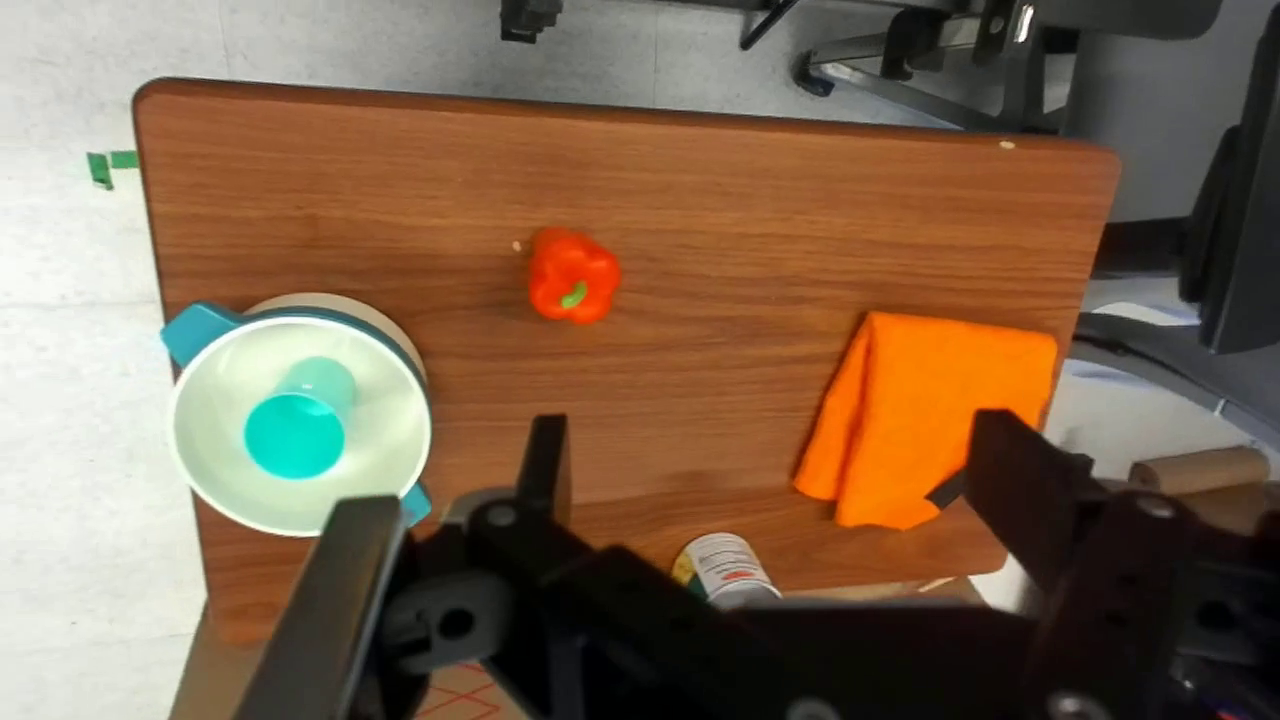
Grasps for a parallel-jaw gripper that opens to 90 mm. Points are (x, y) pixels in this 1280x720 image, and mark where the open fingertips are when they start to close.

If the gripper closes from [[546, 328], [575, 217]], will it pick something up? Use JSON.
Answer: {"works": true}

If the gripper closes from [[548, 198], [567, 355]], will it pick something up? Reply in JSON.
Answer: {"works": true}

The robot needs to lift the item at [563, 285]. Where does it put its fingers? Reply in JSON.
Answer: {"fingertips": [[512, 259], [628, 293]]}

